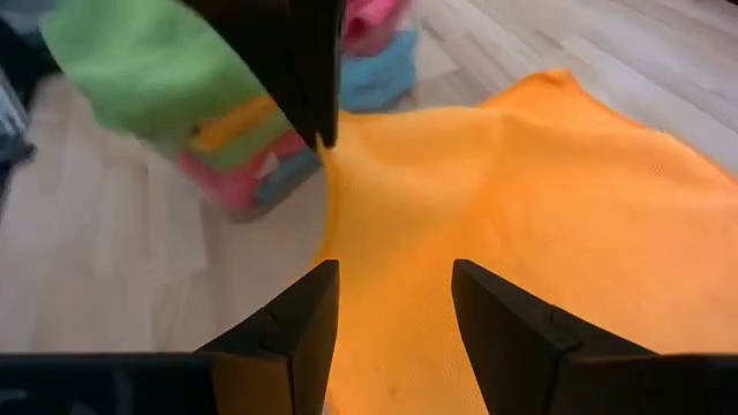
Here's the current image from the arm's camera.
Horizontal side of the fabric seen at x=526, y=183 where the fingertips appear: left
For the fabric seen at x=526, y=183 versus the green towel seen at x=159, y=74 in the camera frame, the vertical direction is down.
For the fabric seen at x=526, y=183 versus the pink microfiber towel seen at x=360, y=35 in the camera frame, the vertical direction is down.
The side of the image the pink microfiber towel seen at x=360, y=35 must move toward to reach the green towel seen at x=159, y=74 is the left.
